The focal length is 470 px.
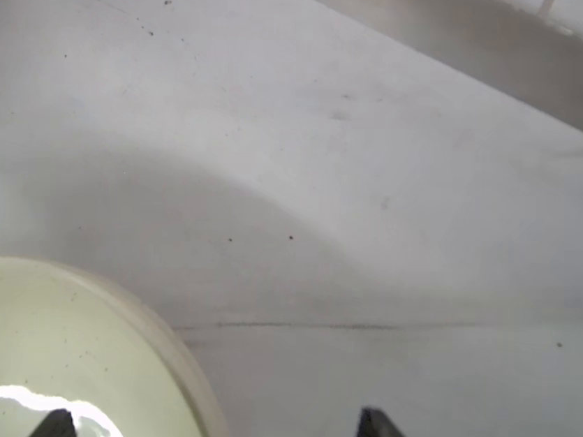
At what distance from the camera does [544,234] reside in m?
0.168

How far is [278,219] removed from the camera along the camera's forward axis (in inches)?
6.47

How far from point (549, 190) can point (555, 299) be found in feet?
0.106

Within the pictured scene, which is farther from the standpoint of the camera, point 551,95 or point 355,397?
point 355,397

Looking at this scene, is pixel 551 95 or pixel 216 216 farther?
pixel 216 216

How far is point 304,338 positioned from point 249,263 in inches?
1.14

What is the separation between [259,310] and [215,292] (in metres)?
0.016

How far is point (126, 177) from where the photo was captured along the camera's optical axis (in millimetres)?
163

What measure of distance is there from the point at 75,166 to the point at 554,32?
0.148 m

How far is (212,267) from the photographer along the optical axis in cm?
16.1

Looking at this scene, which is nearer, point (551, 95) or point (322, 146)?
point (551, 95)

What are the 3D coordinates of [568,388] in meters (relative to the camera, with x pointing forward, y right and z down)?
(0.163, 0.080, 0.046)

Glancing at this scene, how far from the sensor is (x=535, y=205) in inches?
6.64

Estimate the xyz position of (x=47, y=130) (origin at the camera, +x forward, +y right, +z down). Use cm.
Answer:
(16.4, -9.4, -3.1)

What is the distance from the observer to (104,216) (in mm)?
162

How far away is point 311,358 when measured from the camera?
16.0cm

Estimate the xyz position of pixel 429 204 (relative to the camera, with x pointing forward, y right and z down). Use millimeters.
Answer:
(167, 44, -5)

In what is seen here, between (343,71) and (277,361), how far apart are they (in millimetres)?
97

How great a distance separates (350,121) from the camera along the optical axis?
169 millimetres

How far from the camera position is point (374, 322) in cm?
16.2

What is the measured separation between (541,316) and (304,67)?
107 mm
